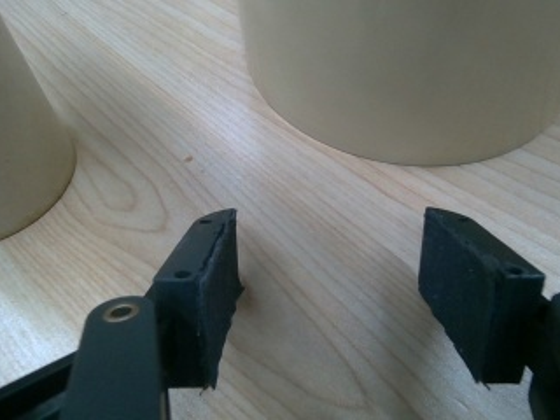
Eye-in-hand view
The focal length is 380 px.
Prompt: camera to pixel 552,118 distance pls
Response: 124 millimeters

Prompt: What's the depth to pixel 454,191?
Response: 122 millimeters

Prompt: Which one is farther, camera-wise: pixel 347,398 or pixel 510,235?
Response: pixel 510,235

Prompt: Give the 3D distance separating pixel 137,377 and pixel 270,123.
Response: 106 millimeters

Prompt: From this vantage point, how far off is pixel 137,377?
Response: 50 millimeters

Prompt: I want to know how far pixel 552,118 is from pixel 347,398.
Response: 113 millimeters

